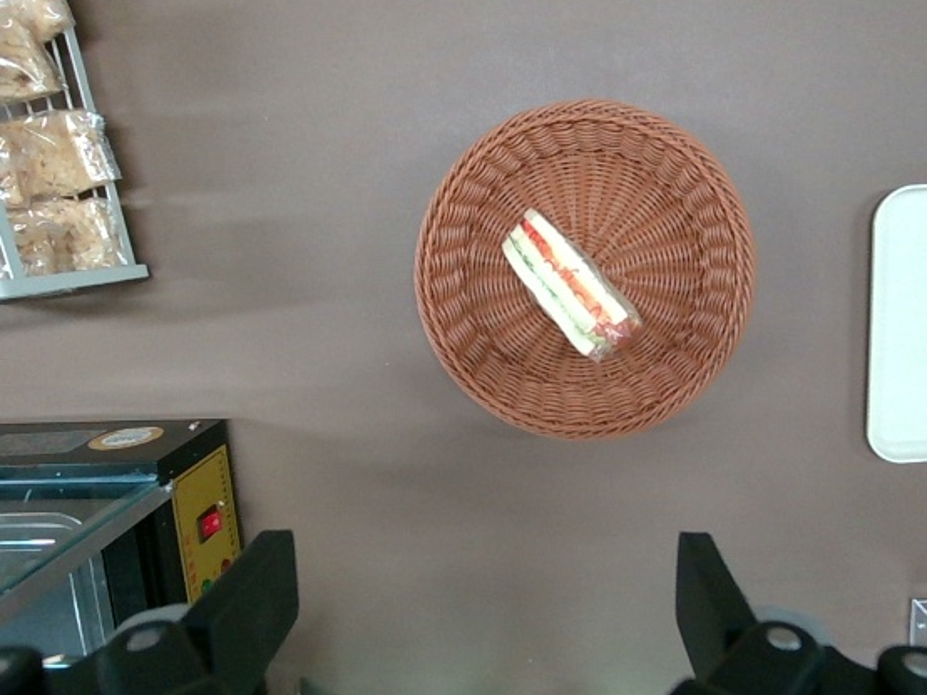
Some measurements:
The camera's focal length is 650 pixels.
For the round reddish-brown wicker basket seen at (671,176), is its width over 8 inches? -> yes
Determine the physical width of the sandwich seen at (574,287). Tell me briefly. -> Best guess: 2.1 inches.
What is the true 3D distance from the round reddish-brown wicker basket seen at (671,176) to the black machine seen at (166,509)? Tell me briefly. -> roughly 20.5 inches
